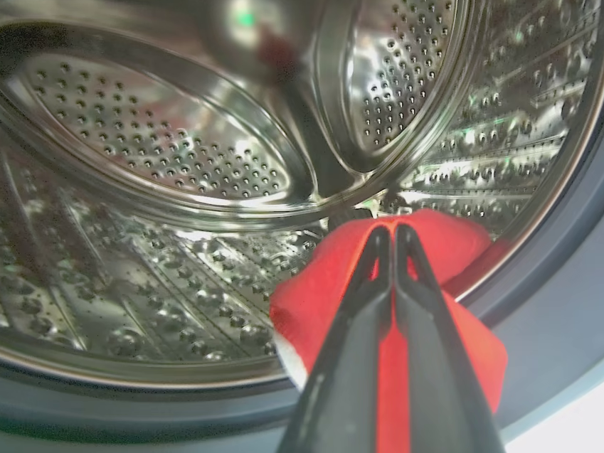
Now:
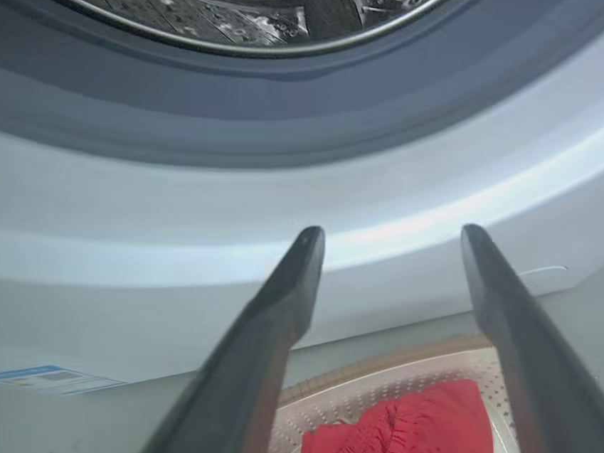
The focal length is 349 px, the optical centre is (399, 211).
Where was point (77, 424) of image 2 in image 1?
out of view
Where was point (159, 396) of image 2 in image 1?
out of view
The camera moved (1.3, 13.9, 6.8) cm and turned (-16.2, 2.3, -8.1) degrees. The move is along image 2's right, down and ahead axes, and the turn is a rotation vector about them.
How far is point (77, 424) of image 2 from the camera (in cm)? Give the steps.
Match in image 1: out of view, so can't triangulate
Estimated depth ~ 35.9 cm
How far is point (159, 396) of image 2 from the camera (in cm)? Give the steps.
Match in image 1: out of view, so can't triangulate
Estimated depth ~ 37.5 cm
